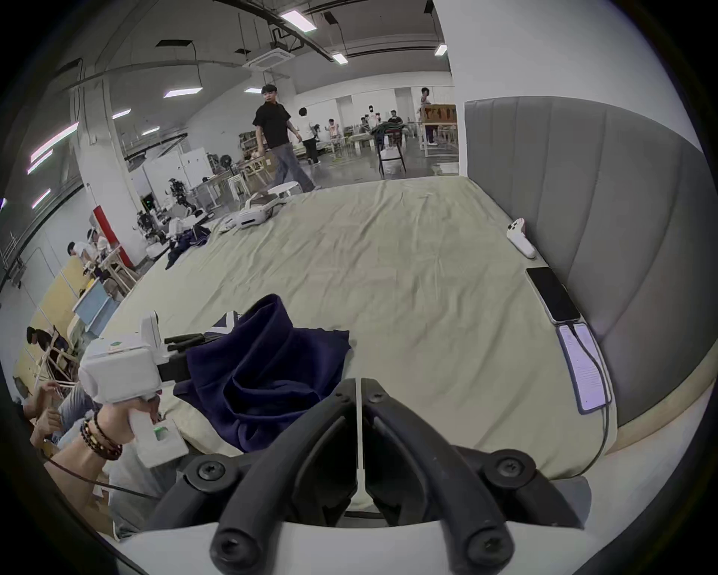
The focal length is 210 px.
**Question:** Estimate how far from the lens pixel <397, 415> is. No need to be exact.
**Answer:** ~7 centimetres.

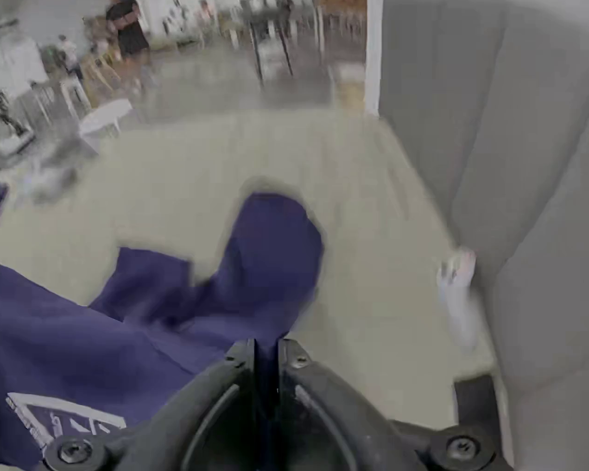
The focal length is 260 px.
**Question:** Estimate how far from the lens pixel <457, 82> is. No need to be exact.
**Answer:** ~32 centimetres.

